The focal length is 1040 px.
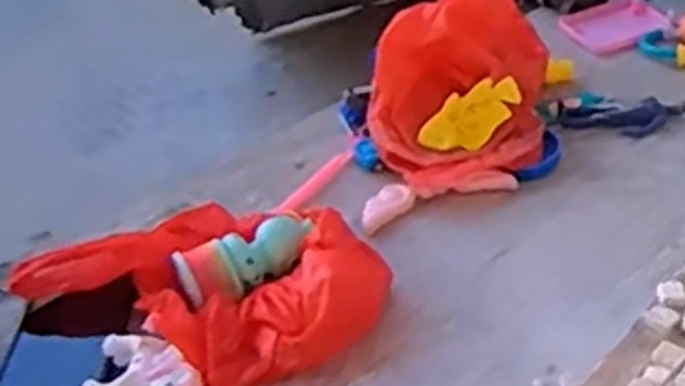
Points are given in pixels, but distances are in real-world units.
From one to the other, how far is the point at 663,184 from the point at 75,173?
53.13 inches

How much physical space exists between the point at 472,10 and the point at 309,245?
305 mm

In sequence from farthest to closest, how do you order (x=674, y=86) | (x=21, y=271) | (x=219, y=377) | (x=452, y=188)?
(x=674, y=86)
(x=452, y=188)
(x=21, y=271)
(x=219, y=377)

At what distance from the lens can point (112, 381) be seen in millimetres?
772

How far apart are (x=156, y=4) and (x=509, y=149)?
52.76 inches

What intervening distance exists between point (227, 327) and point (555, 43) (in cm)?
57.0

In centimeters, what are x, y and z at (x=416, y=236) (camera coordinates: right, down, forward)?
(6.5, 3.8, 91.4)

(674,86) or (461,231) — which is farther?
(674,86)

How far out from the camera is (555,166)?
3.169 feet

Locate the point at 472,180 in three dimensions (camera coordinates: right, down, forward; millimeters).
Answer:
(119, -11, 948)

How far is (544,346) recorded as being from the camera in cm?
78.3

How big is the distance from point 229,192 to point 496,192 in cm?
24.5

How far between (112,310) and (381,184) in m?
0.27

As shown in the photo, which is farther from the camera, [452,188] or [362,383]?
[452,188]

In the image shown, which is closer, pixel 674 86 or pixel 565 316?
pixel 565 316

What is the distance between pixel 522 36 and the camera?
1.02m

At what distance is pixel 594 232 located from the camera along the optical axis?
88.4cm

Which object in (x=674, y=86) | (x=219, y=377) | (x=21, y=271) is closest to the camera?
(x=219, y=377)

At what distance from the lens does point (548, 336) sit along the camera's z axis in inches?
31.01

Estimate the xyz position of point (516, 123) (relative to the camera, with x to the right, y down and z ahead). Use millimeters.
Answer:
(168, -67, 996)

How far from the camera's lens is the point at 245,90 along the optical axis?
6.787 feet

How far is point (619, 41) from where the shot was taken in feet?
3.77

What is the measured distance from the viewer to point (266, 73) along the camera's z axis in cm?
207.0
